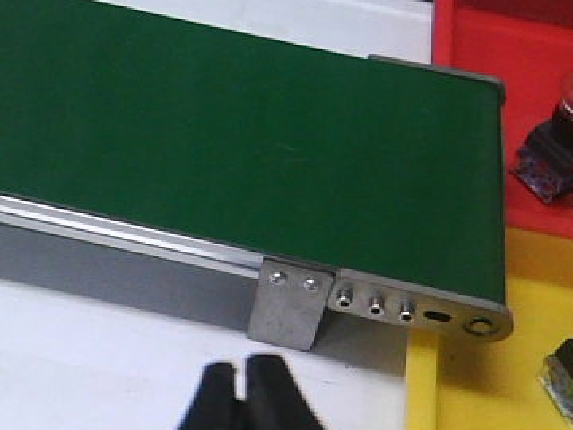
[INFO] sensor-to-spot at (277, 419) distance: 93 millimeters
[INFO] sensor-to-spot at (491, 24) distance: 587 millimeters
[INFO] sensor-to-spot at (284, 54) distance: 432 millimeters
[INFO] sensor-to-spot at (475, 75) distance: 441 millimeters
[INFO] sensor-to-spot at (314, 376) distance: 393 millimeters
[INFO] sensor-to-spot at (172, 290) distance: 413 millimeters
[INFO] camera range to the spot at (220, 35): 435 millimeters
